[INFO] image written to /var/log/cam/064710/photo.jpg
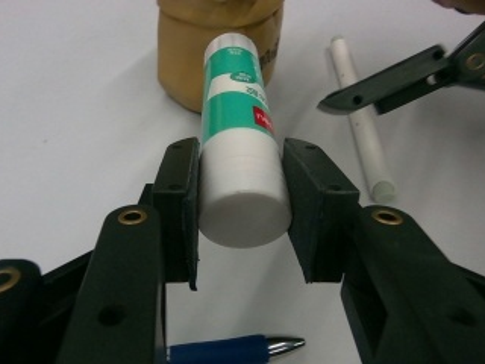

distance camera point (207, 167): 85 mm.
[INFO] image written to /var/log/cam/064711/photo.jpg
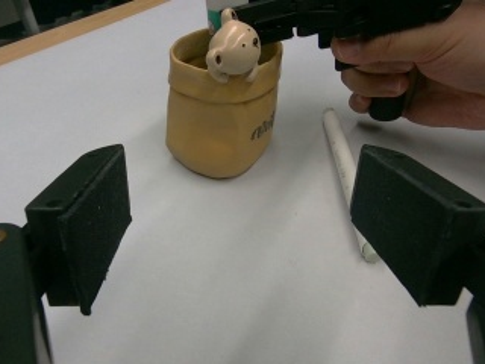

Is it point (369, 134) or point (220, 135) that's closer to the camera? Point (220, 135).
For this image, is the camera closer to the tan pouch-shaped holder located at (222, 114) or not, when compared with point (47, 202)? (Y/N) N.
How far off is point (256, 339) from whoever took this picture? 159 mm.
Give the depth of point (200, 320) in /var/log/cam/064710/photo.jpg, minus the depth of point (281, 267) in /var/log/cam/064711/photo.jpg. -45 mm.
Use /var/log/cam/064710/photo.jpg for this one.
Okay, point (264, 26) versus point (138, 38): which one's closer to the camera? Point (264, 26).
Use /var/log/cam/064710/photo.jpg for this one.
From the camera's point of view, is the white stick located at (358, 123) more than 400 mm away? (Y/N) N.
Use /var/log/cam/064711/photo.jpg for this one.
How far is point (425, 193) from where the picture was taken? 83 mm.
